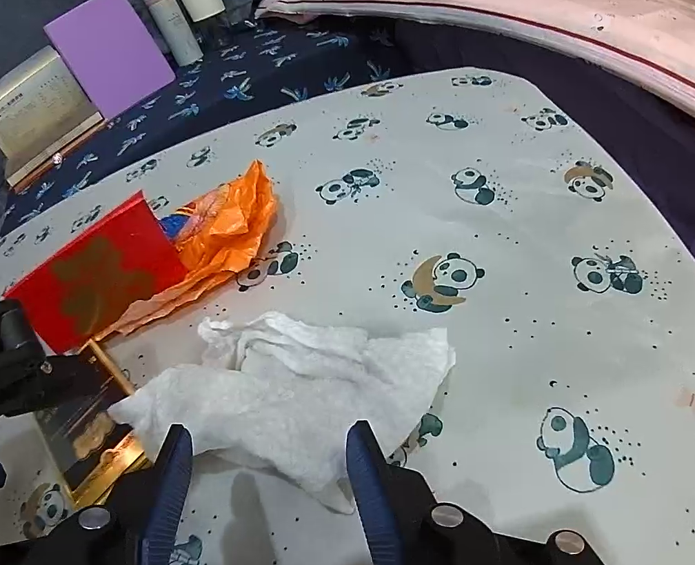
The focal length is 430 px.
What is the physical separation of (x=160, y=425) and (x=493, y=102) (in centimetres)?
30.5

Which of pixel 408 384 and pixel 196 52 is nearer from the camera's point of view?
pixel 408 384

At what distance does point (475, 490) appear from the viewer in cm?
12.3

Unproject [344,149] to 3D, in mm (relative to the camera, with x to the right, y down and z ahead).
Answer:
(0, -90, 282)

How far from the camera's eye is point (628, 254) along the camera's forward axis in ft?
0.567

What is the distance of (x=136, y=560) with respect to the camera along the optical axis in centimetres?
5.8

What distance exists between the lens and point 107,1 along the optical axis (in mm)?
575

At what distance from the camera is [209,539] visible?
0.419 feet

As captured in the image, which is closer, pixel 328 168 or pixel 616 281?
pixel 616 281

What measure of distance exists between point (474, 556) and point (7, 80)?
3.228ft

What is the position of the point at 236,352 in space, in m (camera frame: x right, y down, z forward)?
(-0.046, 0.029, 0.173)

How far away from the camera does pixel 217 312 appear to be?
0.206 metres

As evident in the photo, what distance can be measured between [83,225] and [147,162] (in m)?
0.090

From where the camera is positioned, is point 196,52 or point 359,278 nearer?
point 359,278

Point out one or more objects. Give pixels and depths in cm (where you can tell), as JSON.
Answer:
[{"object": "purple box", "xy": [108, 54], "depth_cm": 61.6}, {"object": "crumpled white tissue", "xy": [307, 391], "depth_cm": 14.7}, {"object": "pink-covered ledge", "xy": [611, 18]}, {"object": "book", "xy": [32, 108], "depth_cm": 63.2}]

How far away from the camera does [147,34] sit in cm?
64.9

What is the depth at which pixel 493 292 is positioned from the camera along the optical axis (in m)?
0.176

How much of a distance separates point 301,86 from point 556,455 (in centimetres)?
62.3
